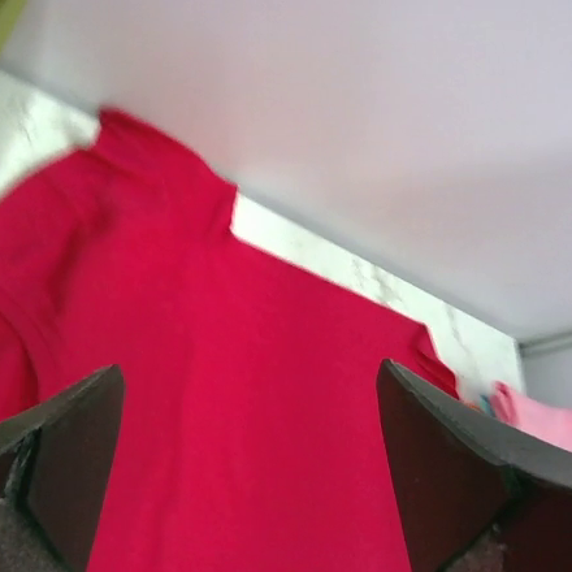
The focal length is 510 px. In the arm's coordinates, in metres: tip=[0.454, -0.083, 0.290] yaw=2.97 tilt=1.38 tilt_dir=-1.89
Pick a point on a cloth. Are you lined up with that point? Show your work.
Cloth: pixel (250, 512)
Going straight down, the gripper lands at: (12, 481)
Error right in the picture ≈ 0.204 m
Error up in the picture ≈ -0.010 m
Picture right, in the arm's axes = (cos(yaw), sin(yaw)) = (cos(2.97), sin(2.97)) = (-0.985, 0.171)
Picture up, in the arm's axes = (-sin(yaw), cos(yaw)) = (-0.171, -0.985)
Move = error right × picture right + error up × picture up = 0.204 × (-0.985, 0.171) + (-0.010) × (-0.171, -0.985) = (-0.199, 0.045) m
New position = tip + move = (0.454, -0.083) + (-0.199, 0.045) = (0.255, -0.038) m
Length of the move = √((-0.199)² + 0.045²) = 0.204 m
Lined up (within 0.02 m)? 0.204 ≥ 0.02, so no
